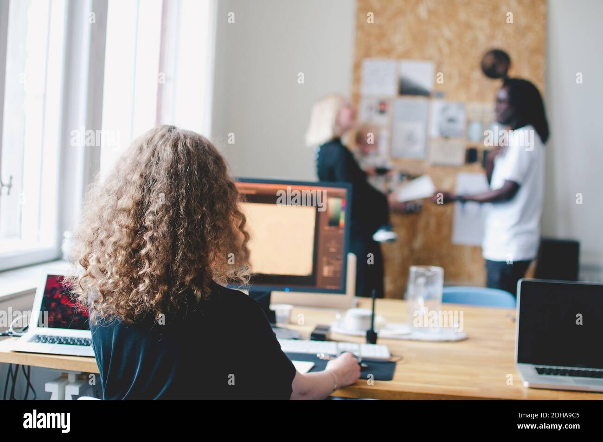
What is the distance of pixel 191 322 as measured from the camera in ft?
3.99

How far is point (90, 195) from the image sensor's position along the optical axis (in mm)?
1396

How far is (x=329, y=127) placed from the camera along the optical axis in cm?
374

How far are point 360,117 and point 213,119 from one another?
1108 millimetres

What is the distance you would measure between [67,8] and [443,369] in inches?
79.5

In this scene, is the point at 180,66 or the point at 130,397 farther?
the point at 180,66

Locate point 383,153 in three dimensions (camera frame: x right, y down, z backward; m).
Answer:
(0.62, -0.51, -4.46)

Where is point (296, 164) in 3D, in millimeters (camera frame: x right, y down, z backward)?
(-38, -439, -4570)

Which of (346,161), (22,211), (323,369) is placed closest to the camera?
(323,369)

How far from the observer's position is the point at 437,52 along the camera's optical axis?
4395 millimetres

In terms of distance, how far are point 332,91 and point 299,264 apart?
8.73 ft

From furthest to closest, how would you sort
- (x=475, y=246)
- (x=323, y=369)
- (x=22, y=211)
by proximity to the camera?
1. (x=475, y=246)
2. (x=22, y=211)
3. (x=323, y=369)

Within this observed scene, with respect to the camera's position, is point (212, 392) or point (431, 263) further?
point (431, 263)

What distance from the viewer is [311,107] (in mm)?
4527

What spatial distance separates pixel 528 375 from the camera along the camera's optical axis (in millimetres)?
1646

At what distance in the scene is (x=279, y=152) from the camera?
15.0 feet

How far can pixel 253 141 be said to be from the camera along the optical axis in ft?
15.0

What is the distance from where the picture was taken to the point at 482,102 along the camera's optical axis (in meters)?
4.36

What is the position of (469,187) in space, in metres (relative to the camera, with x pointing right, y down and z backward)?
(1.26, -0.25, -4.41)

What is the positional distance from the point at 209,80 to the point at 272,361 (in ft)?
9.89

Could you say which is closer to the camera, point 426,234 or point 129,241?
point 129,241

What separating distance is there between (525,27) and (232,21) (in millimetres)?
2177

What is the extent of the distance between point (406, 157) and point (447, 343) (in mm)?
2605
